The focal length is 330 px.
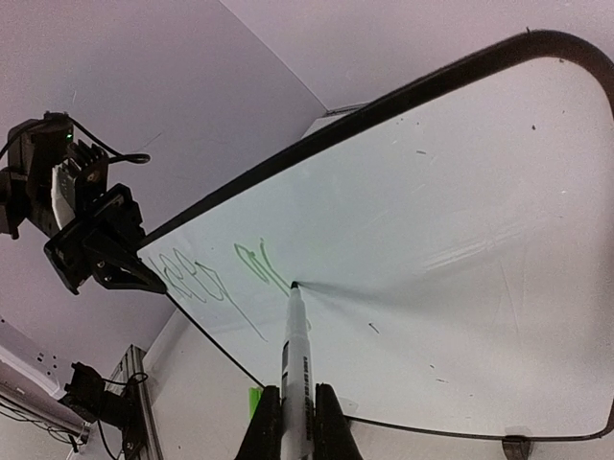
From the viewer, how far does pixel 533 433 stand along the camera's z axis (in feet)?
0.435

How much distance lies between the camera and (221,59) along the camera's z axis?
2.175 feet

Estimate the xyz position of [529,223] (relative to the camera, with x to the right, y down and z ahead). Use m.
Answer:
(0.061, -0.002, 0.073)

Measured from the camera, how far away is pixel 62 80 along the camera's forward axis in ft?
1.661

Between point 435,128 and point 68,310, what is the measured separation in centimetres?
77.8

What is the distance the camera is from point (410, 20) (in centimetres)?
42.3

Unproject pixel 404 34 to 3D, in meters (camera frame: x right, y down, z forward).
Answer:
(0.169, -0.319, 0.454)

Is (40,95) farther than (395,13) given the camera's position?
Yes

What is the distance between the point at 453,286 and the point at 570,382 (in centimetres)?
7.8

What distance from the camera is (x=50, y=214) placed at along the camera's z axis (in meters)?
0.258

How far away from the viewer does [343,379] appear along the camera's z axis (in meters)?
0.194

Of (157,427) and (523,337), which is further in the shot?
(157,427)

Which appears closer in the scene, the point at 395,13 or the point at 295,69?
the point at 395,13

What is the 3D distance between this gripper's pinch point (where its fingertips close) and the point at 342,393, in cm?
13.6

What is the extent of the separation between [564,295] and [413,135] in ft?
0.227

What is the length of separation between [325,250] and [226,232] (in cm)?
5.1

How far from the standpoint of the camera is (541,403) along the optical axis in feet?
0.374

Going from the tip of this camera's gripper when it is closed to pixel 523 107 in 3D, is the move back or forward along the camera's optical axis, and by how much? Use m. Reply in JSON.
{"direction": "back", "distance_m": 0.036}

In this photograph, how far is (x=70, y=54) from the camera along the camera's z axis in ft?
1.641

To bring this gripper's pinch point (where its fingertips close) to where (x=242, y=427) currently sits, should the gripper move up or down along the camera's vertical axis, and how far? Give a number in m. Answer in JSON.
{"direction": "down", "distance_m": 0.184}

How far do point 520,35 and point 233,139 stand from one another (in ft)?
2.331

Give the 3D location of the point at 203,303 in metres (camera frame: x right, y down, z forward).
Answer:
(-0.069, 0.053, 0.228)

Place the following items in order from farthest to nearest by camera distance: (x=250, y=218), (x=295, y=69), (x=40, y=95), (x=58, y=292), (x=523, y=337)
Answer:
1. (x=295, y=69)
2. (x=58, y=292)
3. (x=40, y=95)
4. (x=250, y=218)
5. (x=523, y=337)

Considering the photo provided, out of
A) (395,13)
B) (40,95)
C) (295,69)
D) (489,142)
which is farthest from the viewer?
(295,69)

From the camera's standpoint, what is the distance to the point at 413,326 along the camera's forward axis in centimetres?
12.5

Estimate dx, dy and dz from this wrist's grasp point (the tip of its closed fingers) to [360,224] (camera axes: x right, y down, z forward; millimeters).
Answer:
(17, -53, 11)

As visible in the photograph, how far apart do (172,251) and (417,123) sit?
169 mm
